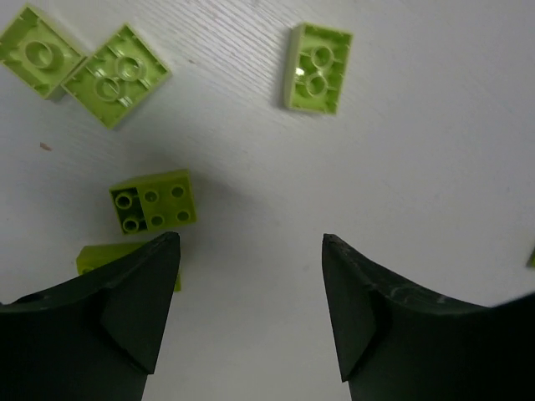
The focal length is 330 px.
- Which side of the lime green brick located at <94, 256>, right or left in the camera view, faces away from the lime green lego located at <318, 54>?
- left
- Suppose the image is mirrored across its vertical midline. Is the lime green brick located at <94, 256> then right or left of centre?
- right
